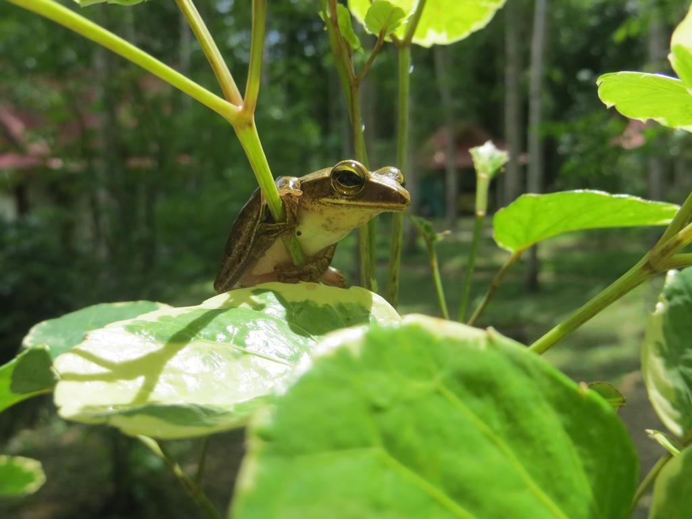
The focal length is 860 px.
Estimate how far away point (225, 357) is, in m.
0.17
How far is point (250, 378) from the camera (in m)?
0.17
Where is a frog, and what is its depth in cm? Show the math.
Position in the image: (309, 224)
Endpoints: (213, 282), (401, 171)
Size in the image = sqrt((401 - 213)^2 + (282 - 171)^2) = 218 px
Physical size: about 5.8 cm
Distance = focal length * physical size / size in the image = 860 * 5.8 / 218 = 22.9 cm
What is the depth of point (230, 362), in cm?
17.1
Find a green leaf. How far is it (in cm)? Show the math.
Position in the image: (203, 357)
Endpoints: (57, 405), (383, 299)
Size in the image = sqrt((383 - 57)^2 + (405 - 299)^2) = 343 px
Physical size: about 6.8 cm
Distance = focal length * physical size / size in the image = 860 * 6.8 / 343 = 17.0 cm
